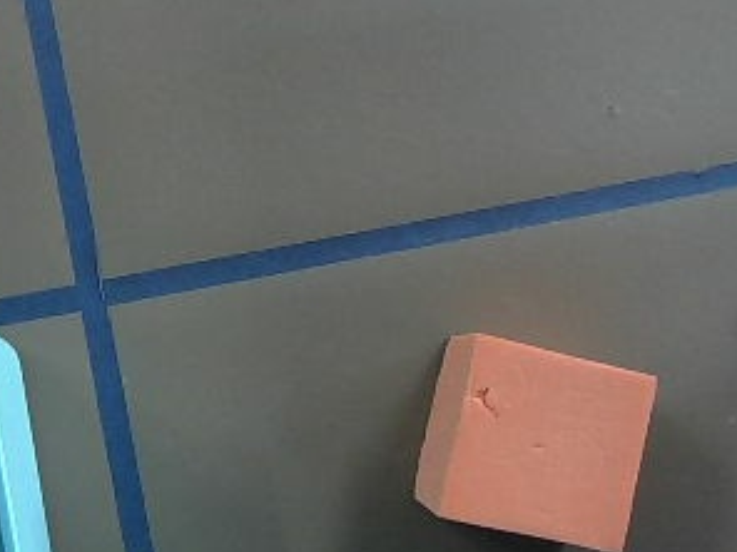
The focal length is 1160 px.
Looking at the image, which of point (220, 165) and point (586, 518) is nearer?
point (586, 518)

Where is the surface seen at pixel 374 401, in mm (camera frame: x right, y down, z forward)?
(2, 47, 429)

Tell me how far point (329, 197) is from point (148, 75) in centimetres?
8.1

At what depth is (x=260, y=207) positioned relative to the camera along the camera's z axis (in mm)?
429

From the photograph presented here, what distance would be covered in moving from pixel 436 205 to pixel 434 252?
0.018 m

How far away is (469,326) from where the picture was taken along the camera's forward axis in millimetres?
435

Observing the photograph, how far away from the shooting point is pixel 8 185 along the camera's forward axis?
418 millimetres

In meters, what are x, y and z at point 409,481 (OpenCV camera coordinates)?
(0.015, 0.076, 0.428)

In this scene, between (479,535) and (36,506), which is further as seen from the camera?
(479,535)

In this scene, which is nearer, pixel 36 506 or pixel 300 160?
pixel 36 506

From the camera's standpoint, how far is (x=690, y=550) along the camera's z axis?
17.29 inches

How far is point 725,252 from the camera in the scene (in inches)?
17.66

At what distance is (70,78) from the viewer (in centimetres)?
42.4

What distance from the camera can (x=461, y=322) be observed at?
43.4 cm

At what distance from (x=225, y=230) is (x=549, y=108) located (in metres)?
0.132

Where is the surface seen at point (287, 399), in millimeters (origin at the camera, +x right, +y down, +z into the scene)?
(-30, 45, 425)

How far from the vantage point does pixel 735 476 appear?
443mm

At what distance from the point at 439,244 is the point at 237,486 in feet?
0.381

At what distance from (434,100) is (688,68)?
3.99 inches

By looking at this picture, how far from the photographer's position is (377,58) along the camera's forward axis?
43.8cm

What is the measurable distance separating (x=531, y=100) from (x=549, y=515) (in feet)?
0.527
